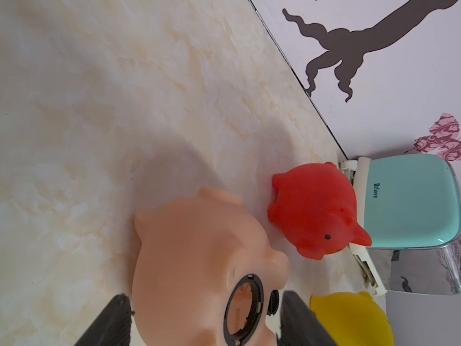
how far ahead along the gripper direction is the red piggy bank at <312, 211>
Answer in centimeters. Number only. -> 20.6
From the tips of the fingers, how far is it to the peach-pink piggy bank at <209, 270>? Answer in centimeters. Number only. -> 6.6
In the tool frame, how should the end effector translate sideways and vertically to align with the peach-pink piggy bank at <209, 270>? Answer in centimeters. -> right: 0.3 and down: 4.1
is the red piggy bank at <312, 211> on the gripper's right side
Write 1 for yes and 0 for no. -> 1
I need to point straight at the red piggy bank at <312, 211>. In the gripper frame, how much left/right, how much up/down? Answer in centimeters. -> right: 13.3 and down: 12.0
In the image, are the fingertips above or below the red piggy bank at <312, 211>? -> below
